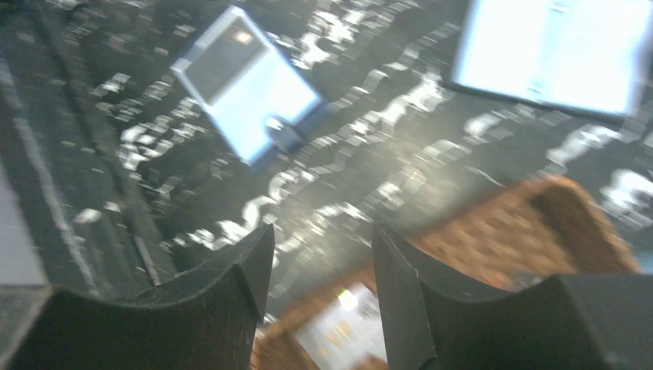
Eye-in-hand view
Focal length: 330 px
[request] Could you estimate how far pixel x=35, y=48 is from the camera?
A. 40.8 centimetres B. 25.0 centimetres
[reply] A.
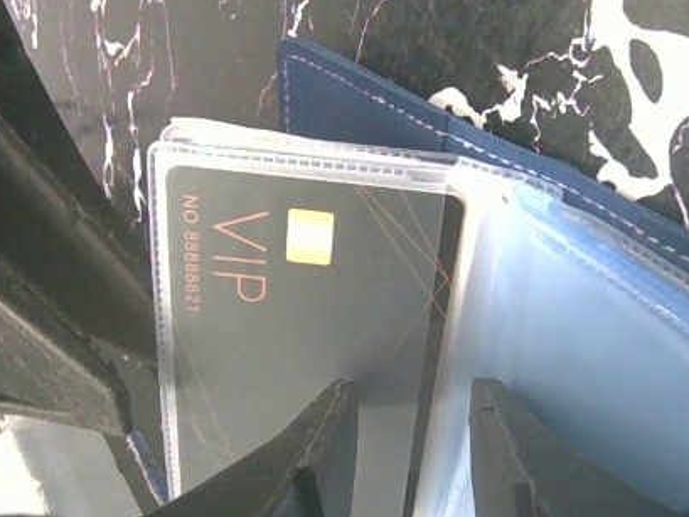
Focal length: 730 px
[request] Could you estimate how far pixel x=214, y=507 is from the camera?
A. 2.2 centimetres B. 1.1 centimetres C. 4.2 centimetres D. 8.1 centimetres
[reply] D.
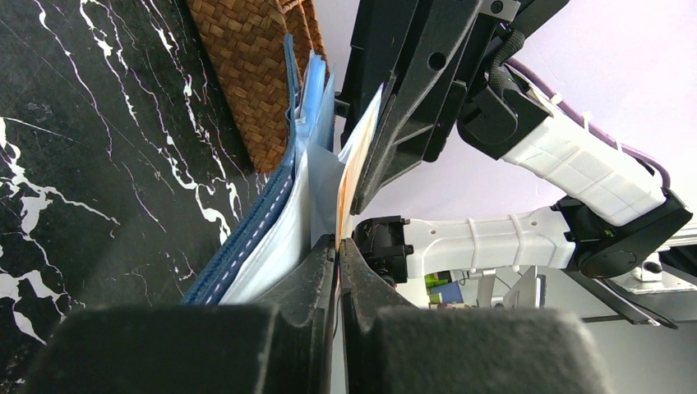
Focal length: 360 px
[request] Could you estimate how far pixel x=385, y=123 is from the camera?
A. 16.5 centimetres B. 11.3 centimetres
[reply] A.
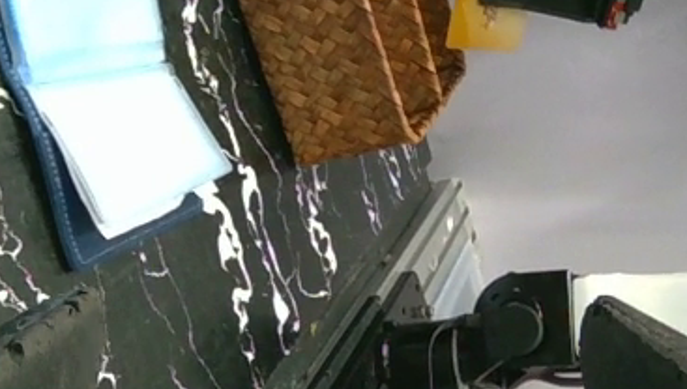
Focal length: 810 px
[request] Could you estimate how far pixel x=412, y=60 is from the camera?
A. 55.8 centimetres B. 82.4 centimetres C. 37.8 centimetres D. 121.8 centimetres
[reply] A.
